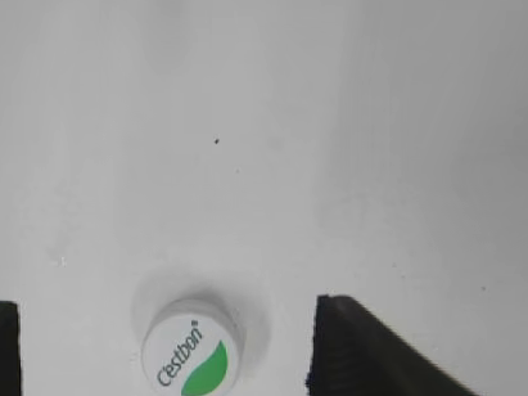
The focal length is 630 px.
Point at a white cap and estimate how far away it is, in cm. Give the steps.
Location: (192, 346)
Edge pixels: (143, 352), (239, 352)
Span in the image = 239 - 143 = 96 px
True span ≈ 3.3 cm
Depth = focal length * true span / span in the image = 630 * 3.3 / 96 = 21.7 cm
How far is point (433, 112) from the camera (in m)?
0.197
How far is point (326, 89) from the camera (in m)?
0.200
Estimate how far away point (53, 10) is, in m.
0.206
